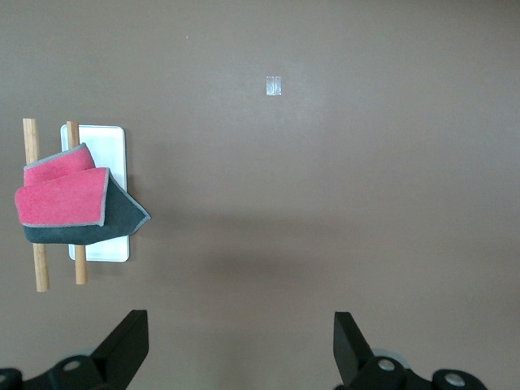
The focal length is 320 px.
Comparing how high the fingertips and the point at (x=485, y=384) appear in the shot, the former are higher.
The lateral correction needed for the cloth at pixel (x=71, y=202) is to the left.
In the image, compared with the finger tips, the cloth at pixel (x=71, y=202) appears higher.
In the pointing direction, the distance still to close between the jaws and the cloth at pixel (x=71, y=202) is 27.7cm.
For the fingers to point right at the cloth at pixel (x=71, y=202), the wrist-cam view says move up.
